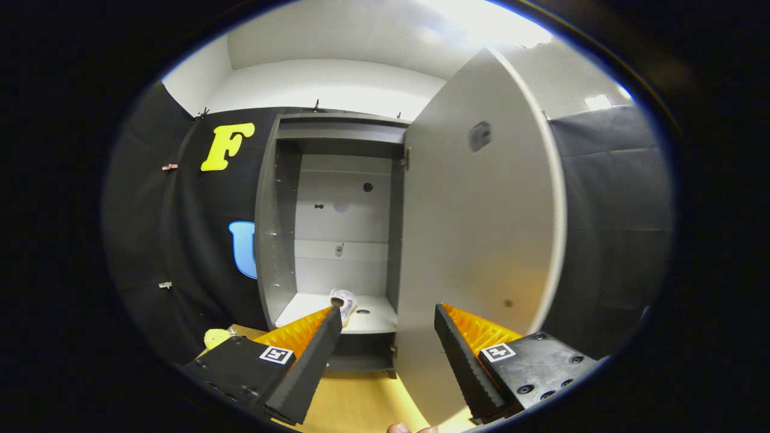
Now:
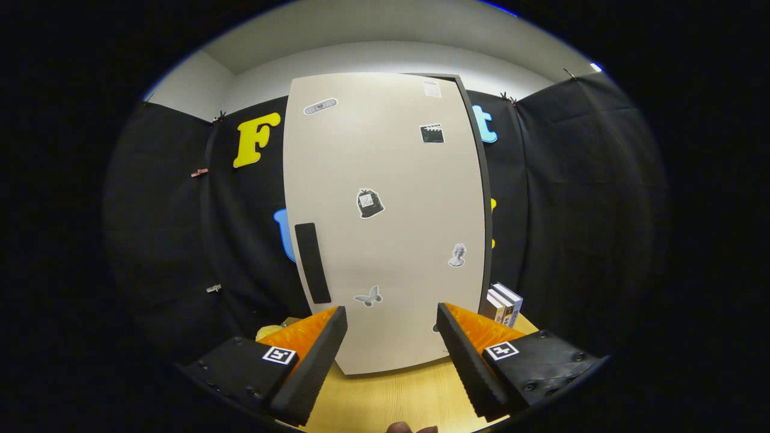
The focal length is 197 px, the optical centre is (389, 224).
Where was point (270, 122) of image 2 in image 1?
[244, 132]
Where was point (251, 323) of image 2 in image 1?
[198, 325]
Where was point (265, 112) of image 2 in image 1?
[243, 120]
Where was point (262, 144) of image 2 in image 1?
[232, 153]
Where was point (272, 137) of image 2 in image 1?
[242, 148]
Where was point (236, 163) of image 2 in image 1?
[203, 167]
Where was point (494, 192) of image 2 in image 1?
hidden
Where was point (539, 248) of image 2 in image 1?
hidden
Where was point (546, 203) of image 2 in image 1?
hidden
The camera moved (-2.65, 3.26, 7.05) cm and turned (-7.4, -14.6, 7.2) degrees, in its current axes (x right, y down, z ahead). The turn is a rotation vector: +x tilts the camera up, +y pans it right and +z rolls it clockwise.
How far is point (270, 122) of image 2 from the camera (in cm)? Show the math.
Match in image 1: (244, 132)
Lens distortion: too large to triangulate
Depth ≈ 72.8 cm
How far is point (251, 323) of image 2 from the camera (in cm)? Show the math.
Match in image 1: (198, 325)
Lens distortion: too large to triangulate
Depth ≈ 76.7 cm
